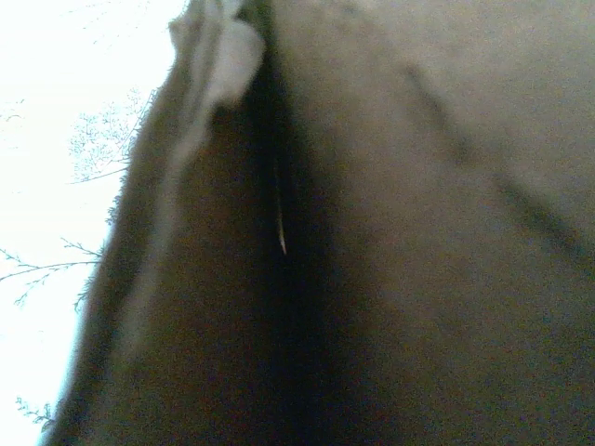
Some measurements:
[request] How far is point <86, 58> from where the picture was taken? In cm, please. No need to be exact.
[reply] 19
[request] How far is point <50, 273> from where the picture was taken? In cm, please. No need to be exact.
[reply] 16
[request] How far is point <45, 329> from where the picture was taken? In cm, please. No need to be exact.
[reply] 16
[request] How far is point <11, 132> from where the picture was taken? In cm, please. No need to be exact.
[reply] 18
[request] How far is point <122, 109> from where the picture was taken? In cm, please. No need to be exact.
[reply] 18
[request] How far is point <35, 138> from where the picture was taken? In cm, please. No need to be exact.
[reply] 18
